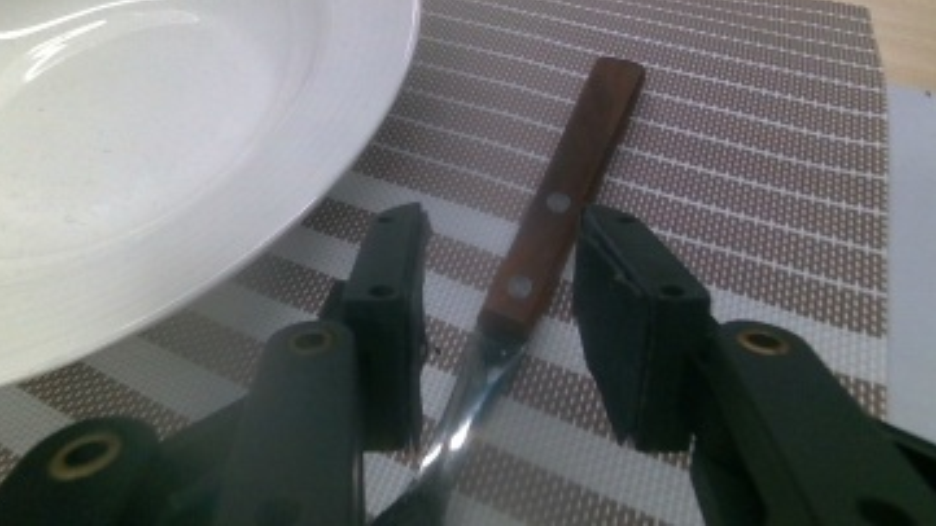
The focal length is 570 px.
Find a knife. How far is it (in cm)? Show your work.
Location: (530, 273)
Edges: (490, 287), (543, 313)
Size in the image = √((543 - 490)² + (313 - 287)²) = 59 px
Real size ≈ 1.4 cm
Depth = focal length · real size / size in the image = 570 · 1.4 / 59 = 13.5 cm
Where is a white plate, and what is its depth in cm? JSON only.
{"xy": [159, 50], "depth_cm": 19.8}
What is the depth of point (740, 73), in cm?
18.2
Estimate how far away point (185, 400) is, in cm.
13.2
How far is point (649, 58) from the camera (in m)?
0.190
